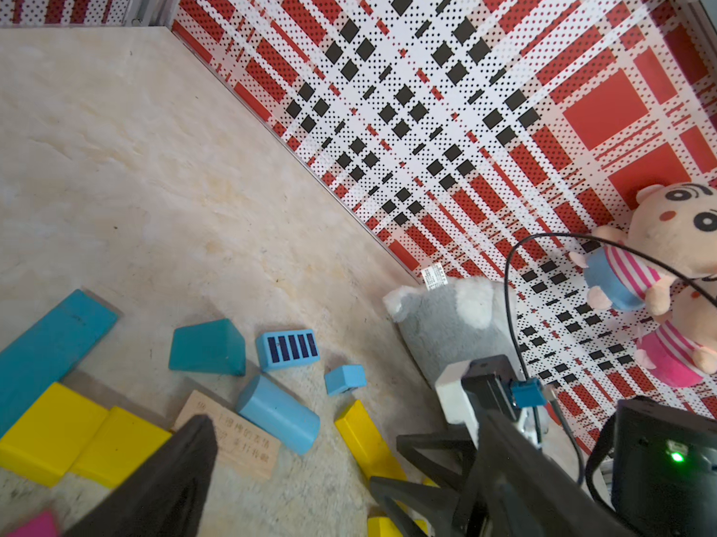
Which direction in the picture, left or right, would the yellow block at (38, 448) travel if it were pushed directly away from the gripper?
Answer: Left.
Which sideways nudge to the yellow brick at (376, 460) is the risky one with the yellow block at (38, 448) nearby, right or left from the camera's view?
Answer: Left.
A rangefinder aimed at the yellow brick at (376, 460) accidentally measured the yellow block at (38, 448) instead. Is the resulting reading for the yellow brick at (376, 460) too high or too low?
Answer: Too low.
